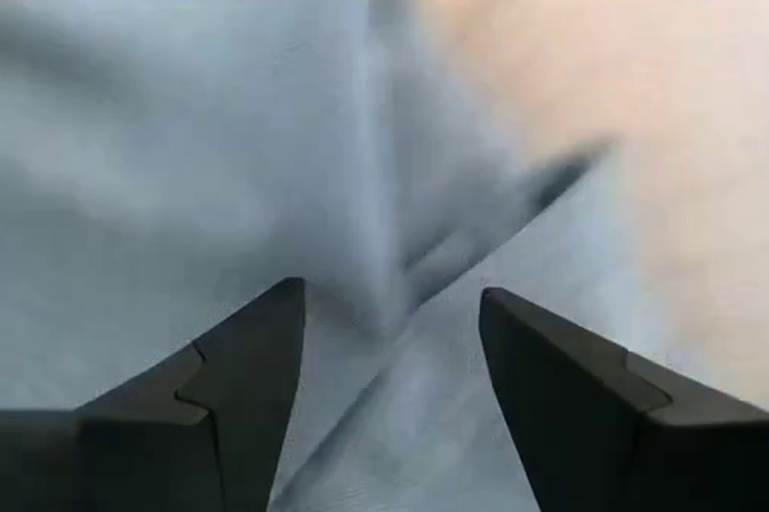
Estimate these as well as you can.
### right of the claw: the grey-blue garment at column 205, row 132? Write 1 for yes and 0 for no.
0

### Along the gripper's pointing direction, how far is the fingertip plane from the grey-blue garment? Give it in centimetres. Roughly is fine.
4 centimetres

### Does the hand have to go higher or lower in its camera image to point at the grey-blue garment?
up

